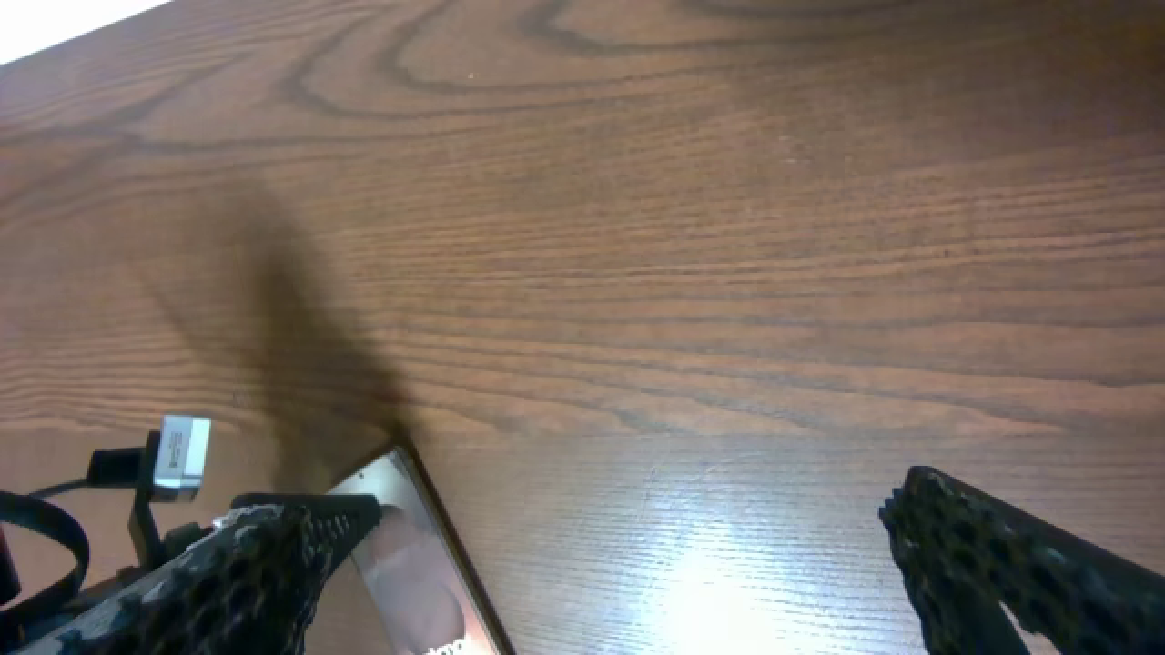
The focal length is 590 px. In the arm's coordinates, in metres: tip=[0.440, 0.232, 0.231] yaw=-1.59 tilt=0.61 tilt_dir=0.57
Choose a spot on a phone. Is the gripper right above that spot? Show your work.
Phone: at (439, 617)
Spot straight below the gripper: (739, 419)
Offset right in the picture ~ -0.184 m
Offset up in the picture ~ -0.133 m
Picture right, in the arm's axes = (cos(yaw), sin(yaw)) = (cos(-1.59), sin(-1.59)) = (-0.019, -1.000)
Picture up, in the arm's axes = (-sin(yaw), cos(yaw)) = (1.000, -0.019)
Move = offset right * picture right + offset up * picture up = -0.184 * (-0.019, -1.000) + (-0.133) * (1.000, -0.019) = (-0.130, 0.187) m
New position = tip + move = (0.440, 0.232) + (-0.130, 0.187) = (0.310, 0.419) m
Distance to move = sqrt((-0.130)**2 + 0.187**2) = 0.228 m
Lined up (within 0.02 m)? 0.228 >= 0.02, so no
